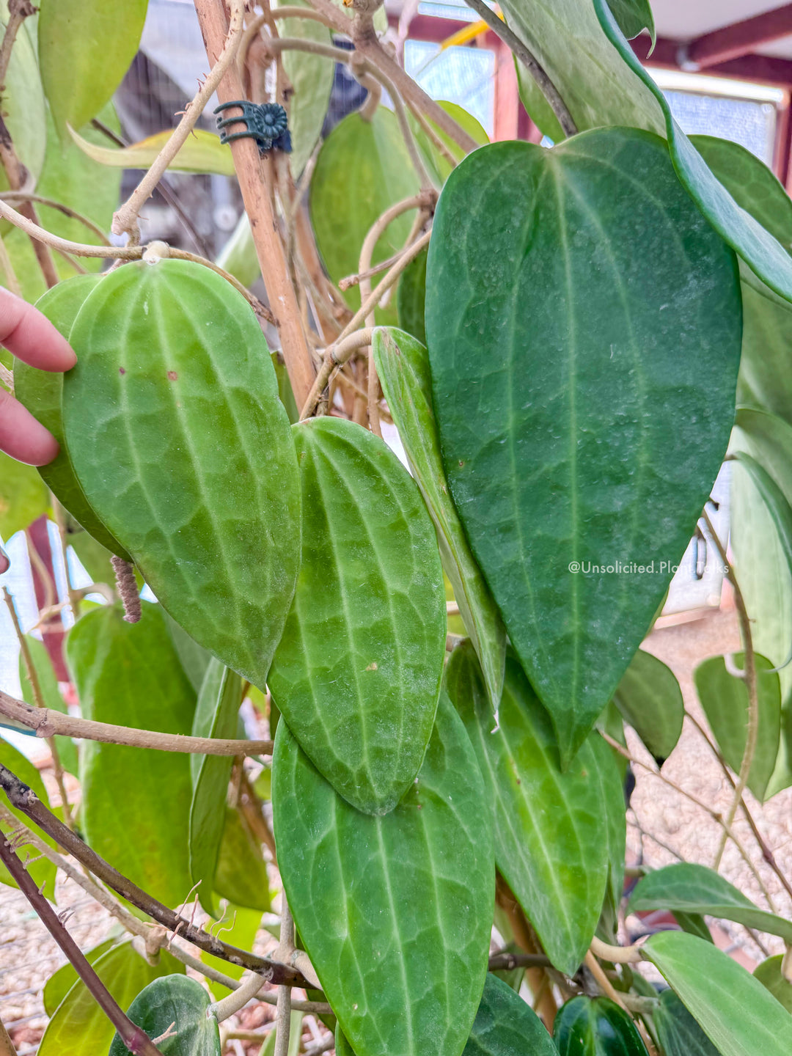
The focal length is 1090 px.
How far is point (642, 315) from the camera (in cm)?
36.2
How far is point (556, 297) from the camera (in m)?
0.37
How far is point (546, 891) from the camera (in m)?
0.42
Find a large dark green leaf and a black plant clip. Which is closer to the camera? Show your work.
Large dark green leaf: at (580, 393), depth ≈ 36.6 cm
Black plant clip: at (258, 125), depth ≈ 43.1 cm
Compare the depths: 36.6 < 43.1
Closer: large dark green leaf
